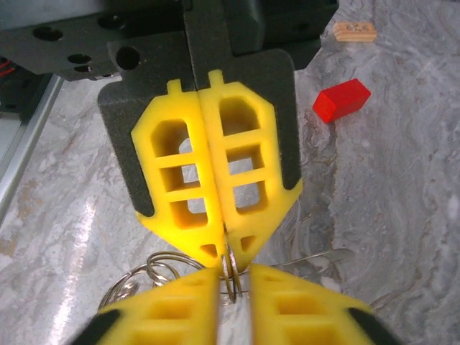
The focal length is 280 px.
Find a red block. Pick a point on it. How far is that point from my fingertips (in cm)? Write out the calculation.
Where the fingertips would meet: pixel (234, 279), depth: about 9.3 cm
Red block: pixel (343, 98), depth: about 32.7 cm
Forward = object depth - fingertip depth = 32.7 - 9.3 = 23.4 cm
Right of the fingertips: about 13.1 cm
Down from the fingertips: about -12.2 cm
Straight-line distance = sqrt(forward^2 + right^2 + down^2) = sqrt(23.4^2 + 13.1^2 + (-12.2)^2) = 29.5 cm
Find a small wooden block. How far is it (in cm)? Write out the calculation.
Pixel: (347, 31)
Opposite edges: (333, 31), (376, 32)
Apparent size = sqrt((376 - 333)^2 + (32 - 31)^2) = 43 px
Real size: about 6.7 cm
Distance from the camera = focal length * real size / apparent size = 280 * 6.7 / 43 = 43.6 cm
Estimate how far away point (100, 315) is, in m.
0.06
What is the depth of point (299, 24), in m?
0.10
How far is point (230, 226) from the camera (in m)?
0.09
